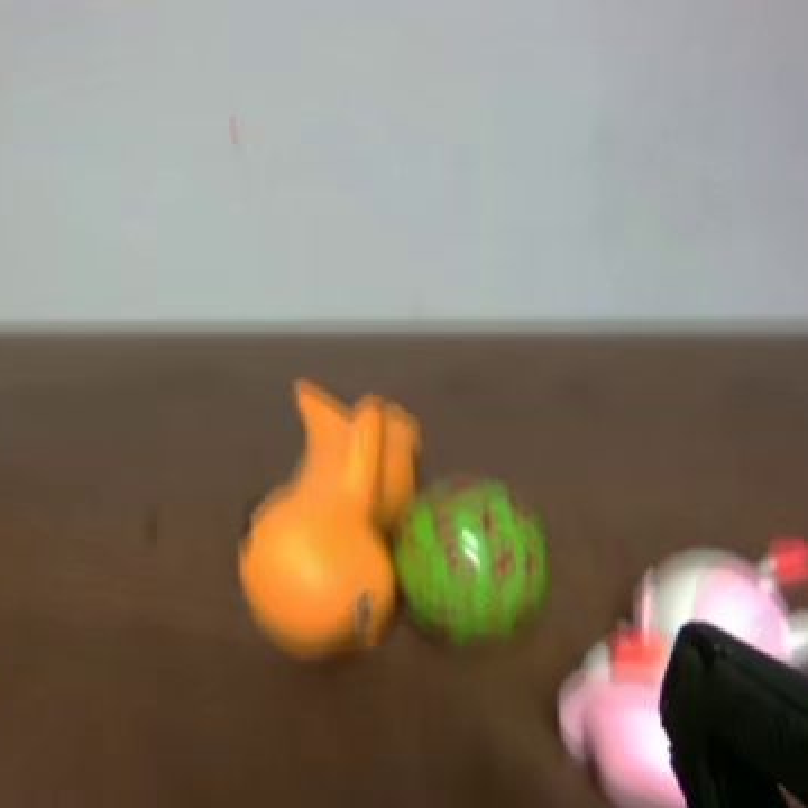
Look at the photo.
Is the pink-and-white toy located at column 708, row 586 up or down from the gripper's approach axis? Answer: down
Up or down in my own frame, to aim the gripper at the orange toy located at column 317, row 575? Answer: down
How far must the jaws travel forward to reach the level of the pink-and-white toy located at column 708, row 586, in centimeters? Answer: approximately 14.7 centimeters
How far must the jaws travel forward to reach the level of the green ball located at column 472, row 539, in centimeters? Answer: approximately 17.1 centimeters
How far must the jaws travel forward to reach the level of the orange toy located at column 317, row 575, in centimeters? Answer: approximately 16.6 centimeters
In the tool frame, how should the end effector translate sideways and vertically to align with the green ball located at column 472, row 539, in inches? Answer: 2.7 inches to the right and 4.2 inches down
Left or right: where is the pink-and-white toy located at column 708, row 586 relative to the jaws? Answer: right
